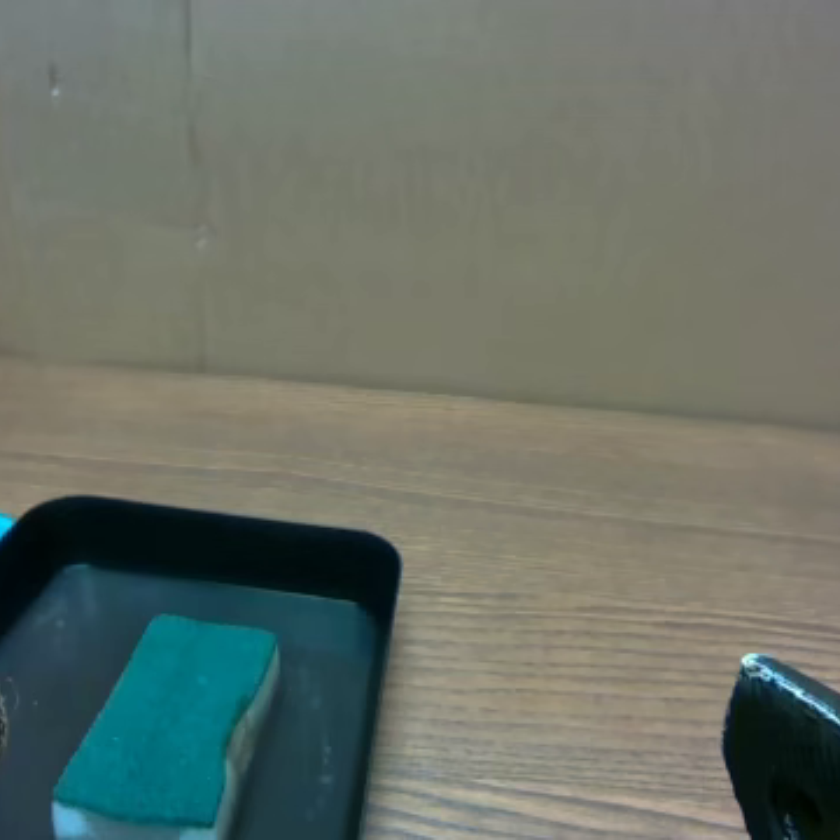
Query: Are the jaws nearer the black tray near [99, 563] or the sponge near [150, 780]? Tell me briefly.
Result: closer: the sponge
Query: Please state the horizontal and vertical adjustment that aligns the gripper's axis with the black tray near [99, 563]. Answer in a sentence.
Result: It's 5.4 inches left and 6.4 inches down.
